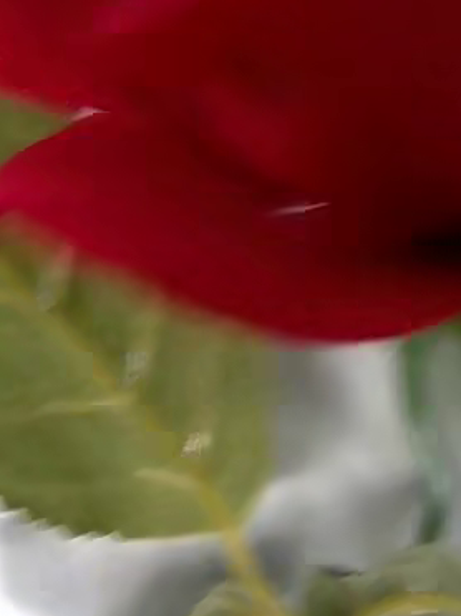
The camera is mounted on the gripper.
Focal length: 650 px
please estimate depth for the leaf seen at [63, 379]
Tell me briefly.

I'd say 78 millimetres.

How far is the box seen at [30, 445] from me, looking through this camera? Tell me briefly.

This photo doesn't show any box.

